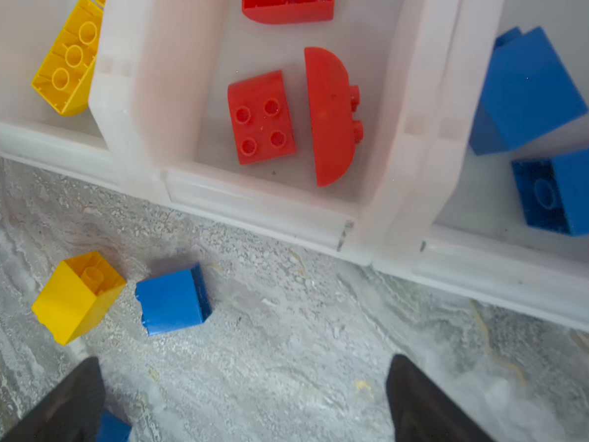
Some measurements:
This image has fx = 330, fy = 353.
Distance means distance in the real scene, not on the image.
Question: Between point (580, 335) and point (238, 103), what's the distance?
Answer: ~8 inches.

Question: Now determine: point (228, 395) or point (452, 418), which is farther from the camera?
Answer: Point (228, 395).

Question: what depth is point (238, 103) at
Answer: ~7 inches.

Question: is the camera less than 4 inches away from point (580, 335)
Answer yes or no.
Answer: No.

